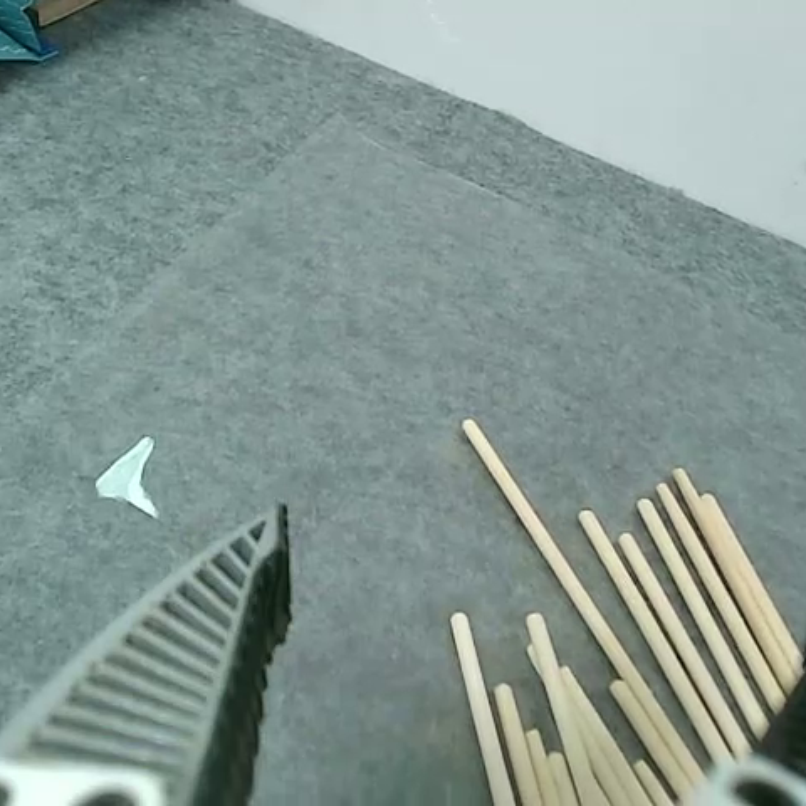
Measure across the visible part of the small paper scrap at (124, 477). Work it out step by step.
Real span ≈ 1.5 cm
Edge pixels: (96, 479), (143, 477)
Apparent span = √((143 − 96)² + (479 − 477)²) = 47 px
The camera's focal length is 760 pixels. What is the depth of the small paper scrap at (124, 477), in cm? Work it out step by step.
Depth = focal length × real span ÷ apparent span = 760 × 1.5 ÷ 47 = 24.3 cm
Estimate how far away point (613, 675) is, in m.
0.243
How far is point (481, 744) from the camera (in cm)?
21.9
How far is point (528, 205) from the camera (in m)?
0.397
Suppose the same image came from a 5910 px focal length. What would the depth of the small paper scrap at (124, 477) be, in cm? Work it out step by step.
Depth = focal length × real span ÷ apparent span = 5910 × 1.5 ÷ 47 = 188.6 cm
